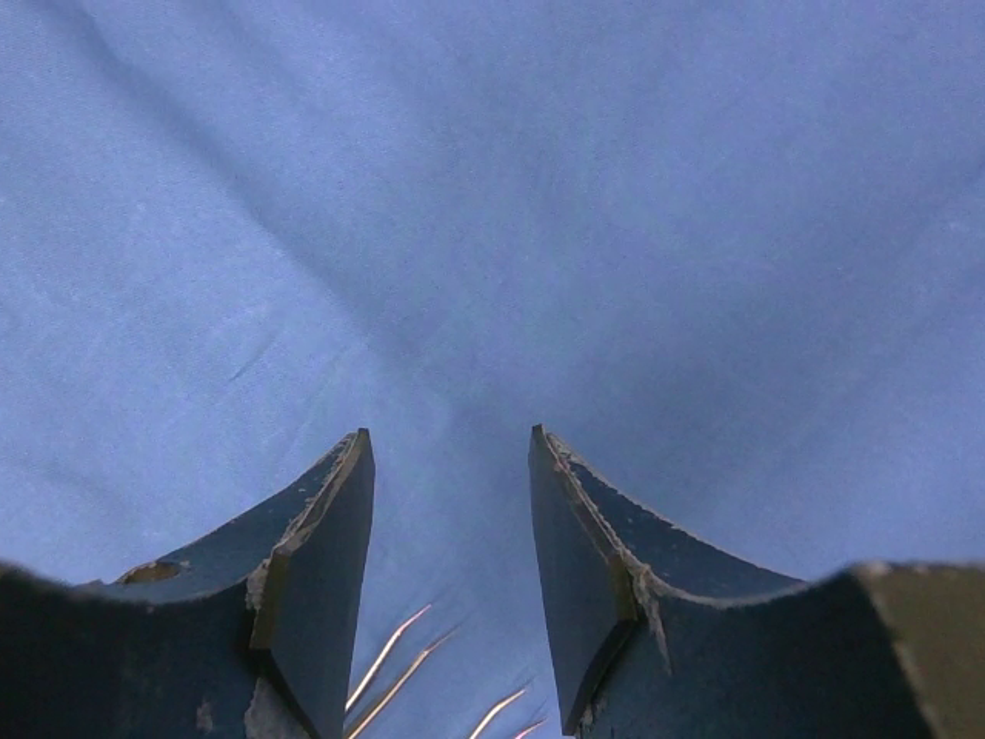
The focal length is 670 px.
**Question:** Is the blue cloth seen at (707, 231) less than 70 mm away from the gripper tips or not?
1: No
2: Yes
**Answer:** 1

